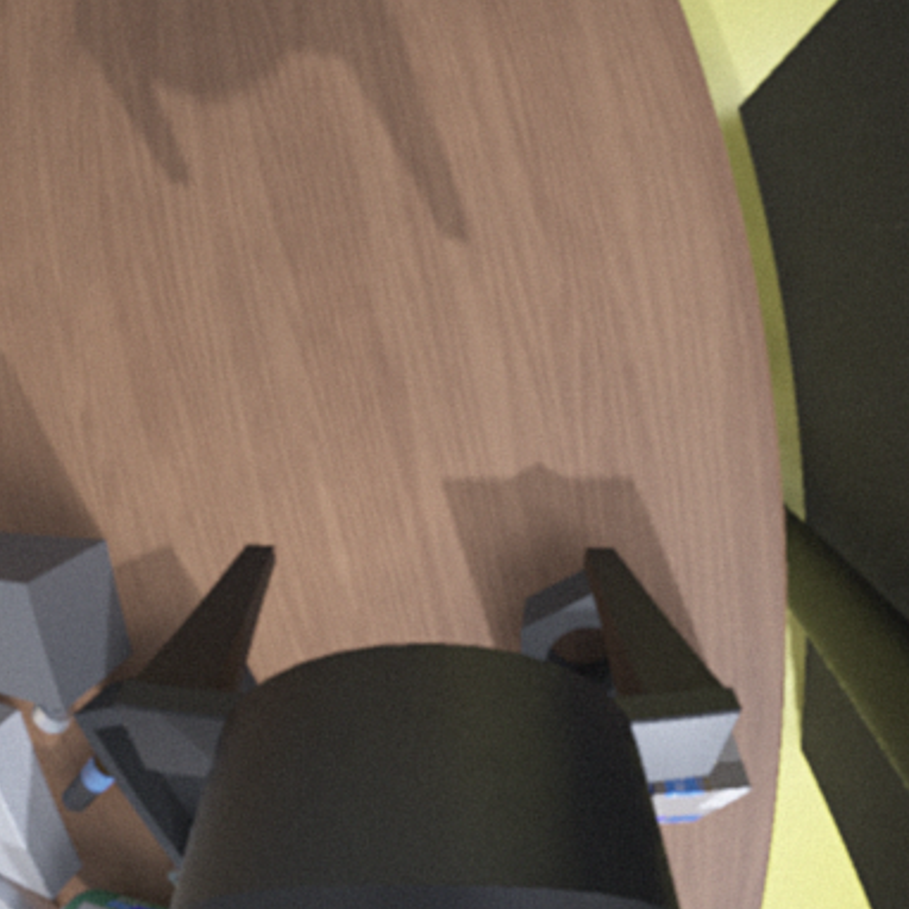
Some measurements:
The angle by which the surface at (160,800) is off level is 88°.
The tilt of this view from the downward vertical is 15°.
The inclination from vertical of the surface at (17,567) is 0°.
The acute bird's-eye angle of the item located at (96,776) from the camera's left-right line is 47°.
